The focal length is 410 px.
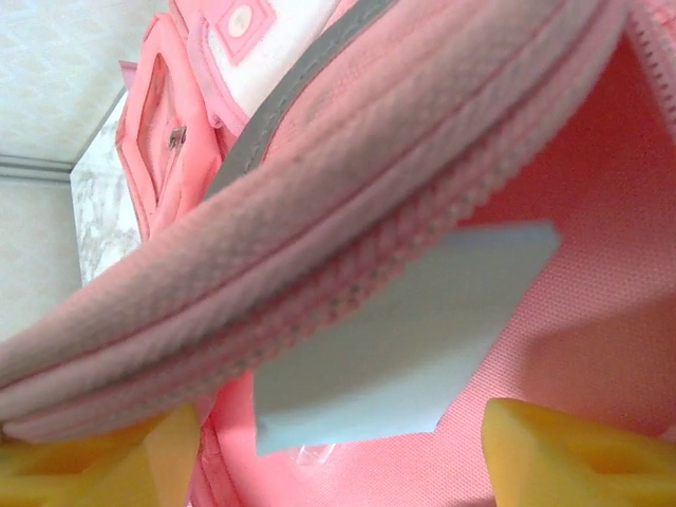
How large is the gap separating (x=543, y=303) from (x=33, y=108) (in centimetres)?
69.4

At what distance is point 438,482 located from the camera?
0.116 m

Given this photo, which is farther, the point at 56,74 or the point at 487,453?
the point at 56,74

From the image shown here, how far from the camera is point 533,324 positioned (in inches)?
3.85

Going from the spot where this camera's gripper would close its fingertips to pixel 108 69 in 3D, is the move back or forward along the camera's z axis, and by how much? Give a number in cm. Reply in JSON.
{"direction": "forward", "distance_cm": 42.5}

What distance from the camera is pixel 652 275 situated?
84 millimetres

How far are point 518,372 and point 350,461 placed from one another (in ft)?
0.215

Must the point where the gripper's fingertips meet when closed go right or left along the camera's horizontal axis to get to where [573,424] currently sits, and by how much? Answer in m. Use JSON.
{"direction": "right", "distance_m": 0.042}

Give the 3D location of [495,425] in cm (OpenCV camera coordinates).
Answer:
(3.3, 3.6, 8.6)

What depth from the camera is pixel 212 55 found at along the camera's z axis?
0.186 meters

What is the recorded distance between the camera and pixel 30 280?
0.657 meters

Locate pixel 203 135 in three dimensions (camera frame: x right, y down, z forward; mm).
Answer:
(-65, -56, 195)

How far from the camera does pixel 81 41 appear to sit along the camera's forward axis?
0.466 metres

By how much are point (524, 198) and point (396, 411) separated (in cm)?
6.1

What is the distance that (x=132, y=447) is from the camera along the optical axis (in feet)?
0.222

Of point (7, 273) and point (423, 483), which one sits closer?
point (423, 483)

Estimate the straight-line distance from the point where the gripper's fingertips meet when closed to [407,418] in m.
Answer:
0.024

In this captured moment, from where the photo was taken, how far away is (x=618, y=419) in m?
0.088

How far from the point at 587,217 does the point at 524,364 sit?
38mm

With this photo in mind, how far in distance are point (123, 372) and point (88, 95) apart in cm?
63.1

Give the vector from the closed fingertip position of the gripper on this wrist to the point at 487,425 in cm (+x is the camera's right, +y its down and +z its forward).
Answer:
(3.2, 0.2, -0.3)

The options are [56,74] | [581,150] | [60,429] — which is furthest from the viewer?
[56,74]

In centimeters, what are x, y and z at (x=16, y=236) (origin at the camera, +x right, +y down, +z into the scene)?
(-52.1, -2.8, 65.7)

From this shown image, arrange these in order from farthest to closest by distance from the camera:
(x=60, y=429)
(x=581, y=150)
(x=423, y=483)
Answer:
1. (x=423, y=483)
2. (x=581, y=150)
3. (x=60, y=429)

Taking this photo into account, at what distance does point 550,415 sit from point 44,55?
1.994 ft

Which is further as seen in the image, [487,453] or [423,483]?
[423,483]

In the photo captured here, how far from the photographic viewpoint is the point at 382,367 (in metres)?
0.093
